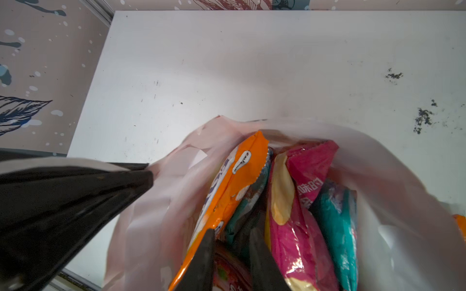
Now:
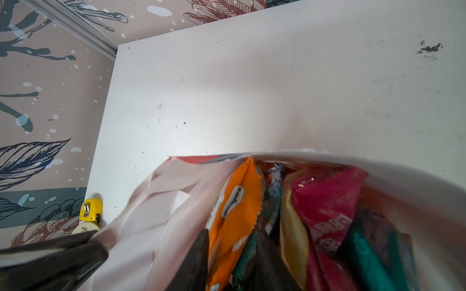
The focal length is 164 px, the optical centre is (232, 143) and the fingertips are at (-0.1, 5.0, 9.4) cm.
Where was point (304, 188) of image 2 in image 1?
[296, 156]
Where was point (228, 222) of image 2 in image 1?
[236, 177]
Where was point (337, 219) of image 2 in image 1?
[314, 181]
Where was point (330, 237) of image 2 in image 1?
[306, 197]
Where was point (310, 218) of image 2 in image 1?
[296, 179]
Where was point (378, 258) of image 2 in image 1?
[336, 209]
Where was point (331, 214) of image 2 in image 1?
[310, 177]
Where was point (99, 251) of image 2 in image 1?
[150, 178]
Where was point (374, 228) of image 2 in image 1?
[335, 191]
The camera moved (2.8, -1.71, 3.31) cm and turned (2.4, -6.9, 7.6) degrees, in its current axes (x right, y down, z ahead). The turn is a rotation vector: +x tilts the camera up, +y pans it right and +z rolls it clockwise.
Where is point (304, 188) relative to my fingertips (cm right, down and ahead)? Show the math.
Match in image 1: (296, 156)
Lens distortion: small
Corrected for the turn = (296, 156) rotated by (-2.4, 6.9, -7.6) degrees = (322, 153)
Disparity in y = 153 - 188 = -35 px
Pixels from centre = 153 - 143 = 10 px
Depth = (focal length * move down - pixels from centre * move ahead) / disparity = (164 * (-1.71) - 10 * 3.31) / (-35) = (-280.44 - 33.1) / (-35) = -313.54 / (-35) = 9.0 cm
Right of the camera ≈ 4.0 cm
Down from the camera ≈ 2.3 cm
From the fingertips = (right, down, depth) - fingertips = (4.0, 2.3, 9.0) - (-0.1, 5.0, 9.4) = (4.1, -2.7, -0.4) cm
Between the fingers? no
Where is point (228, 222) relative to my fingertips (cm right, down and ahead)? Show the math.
Match in image 1: (236, 177)
Lens distortion: small
Corrected for the turn = (236, 177) rotated by (-2.4, 6.9, -7.6) degrees = (261, 182)
Disparity in y = 182 - 222 = -40 px
Pixels from centre = 182 - 143 = 39 px
Depth = (focal length * move down - pixels from centre * move ahead) / disparity = (164 * (-1.71) - 39 * 3.31) / (-40) = (-280.44 - 129.09) / (-40) = -409.53 / (-40) = 10.2 cm
Right of the camera ≈ -0.2 cm
Down from the camera ≈ 4.7 cm
From the fingertips = (right, down, depth) - fingertips = (-0.2, 4.7, 10.2) - (-0.1, 5.0, 9.4) = (-0.1, -0.3, 0.8) cm
Between the fingers? maybe
